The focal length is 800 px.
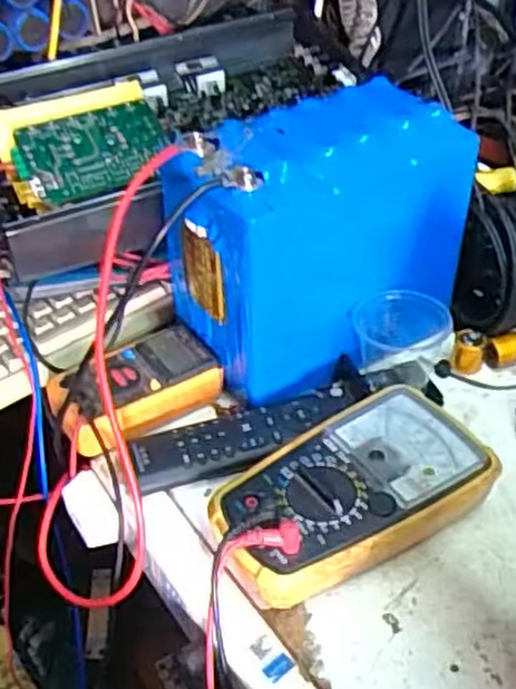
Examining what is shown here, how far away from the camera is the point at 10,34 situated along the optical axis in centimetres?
69.7

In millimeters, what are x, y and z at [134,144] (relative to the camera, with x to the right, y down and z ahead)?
(-97, -156, 624)

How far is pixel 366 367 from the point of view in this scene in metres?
0.583

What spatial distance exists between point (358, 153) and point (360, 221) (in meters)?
0.041

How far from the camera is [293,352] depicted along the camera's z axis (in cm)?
55.8

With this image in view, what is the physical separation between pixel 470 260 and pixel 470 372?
0.107 m

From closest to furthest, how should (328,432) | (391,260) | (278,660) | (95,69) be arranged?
(278,660), (328,432), (391,260), (95,69)

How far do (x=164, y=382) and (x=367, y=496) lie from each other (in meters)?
0.169

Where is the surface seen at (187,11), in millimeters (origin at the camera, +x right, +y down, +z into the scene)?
(-67, -315, 760)

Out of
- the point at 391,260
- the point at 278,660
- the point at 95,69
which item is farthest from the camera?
the point at 95,69

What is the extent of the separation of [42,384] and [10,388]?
0.081 ft

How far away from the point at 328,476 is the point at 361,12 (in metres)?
0.487

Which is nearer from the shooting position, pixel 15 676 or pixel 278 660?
pixel 278 660

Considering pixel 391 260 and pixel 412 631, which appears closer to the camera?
pixel 412 631

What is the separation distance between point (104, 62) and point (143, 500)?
0.428 meters

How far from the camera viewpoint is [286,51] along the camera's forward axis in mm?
761

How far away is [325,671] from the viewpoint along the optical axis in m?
0.421

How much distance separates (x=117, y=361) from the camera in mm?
564

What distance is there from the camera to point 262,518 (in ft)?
1.421

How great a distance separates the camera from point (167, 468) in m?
0.504

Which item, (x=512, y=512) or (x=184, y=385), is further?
(x=184, y=385)

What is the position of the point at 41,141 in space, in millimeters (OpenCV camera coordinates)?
(-168, -158, 616)

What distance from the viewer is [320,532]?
44.2 centimetres
